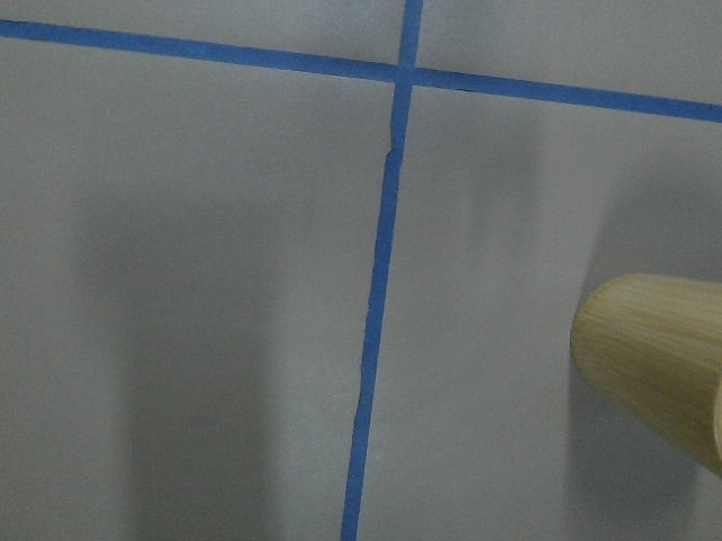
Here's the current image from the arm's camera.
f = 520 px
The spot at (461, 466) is 0 mm above the tabletop.
